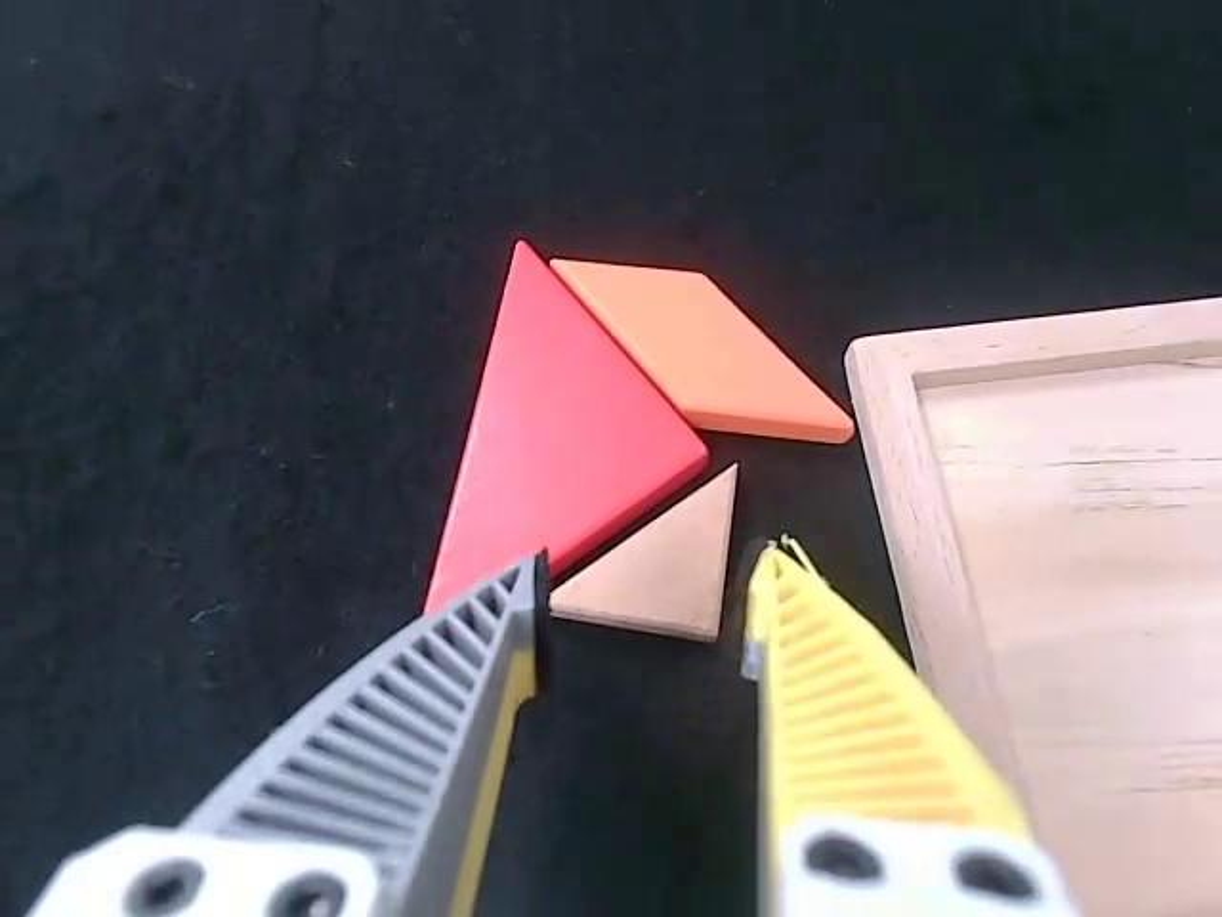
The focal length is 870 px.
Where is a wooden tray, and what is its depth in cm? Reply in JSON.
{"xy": [1045, 449], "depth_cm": 17.3}
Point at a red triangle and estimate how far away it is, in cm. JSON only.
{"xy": [575, 440], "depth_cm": 16.8}
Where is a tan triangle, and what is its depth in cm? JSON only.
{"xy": [659, 583], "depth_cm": 15.9}
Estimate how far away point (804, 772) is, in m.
0.095
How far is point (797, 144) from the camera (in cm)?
20.9
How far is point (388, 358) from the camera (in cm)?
18.8
